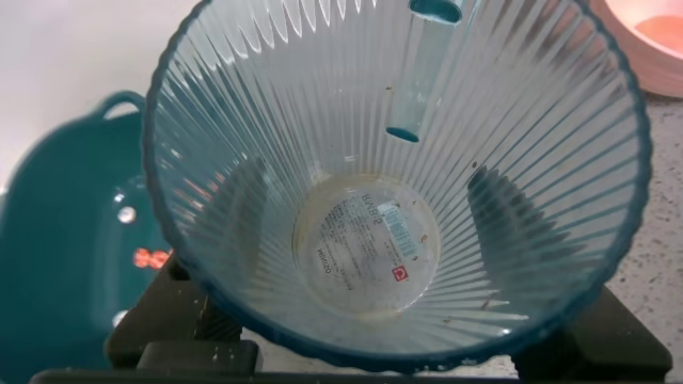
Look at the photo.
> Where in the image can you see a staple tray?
Not in the image.
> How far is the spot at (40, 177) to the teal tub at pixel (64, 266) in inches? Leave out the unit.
3.1
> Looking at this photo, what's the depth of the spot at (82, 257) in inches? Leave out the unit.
12.5
